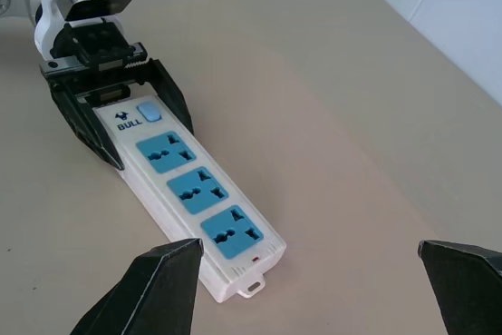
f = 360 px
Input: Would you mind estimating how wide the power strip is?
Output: 6.1cm
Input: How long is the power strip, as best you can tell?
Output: 17.9cm
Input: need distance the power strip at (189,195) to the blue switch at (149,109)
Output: 8.2cm
